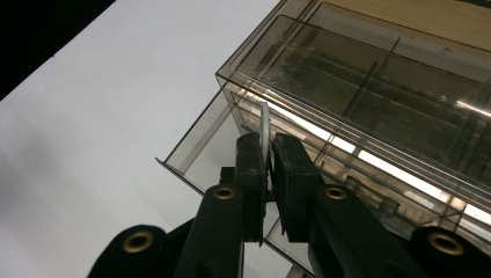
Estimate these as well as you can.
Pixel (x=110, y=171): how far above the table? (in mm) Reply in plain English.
Its height is 0 mm.

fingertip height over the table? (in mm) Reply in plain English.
The drop is 122 mm.

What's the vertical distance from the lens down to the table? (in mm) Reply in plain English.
The camera is at 227 mm.

